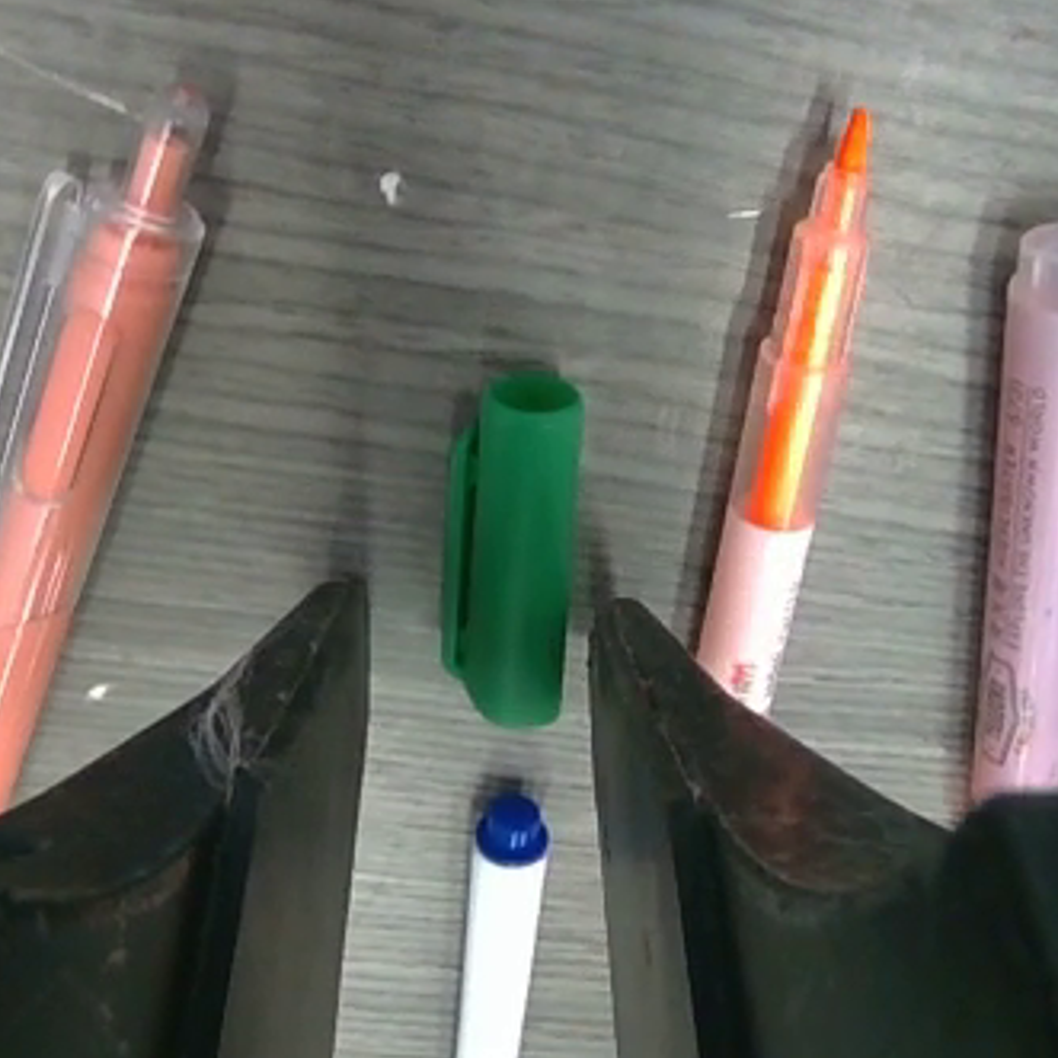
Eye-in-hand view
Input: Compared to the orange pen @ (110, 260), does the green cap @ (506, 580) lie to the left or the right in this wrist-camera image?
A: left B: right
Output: B
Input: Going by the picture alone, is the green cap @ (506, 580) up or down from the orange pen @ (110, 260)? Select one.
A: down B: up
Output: A
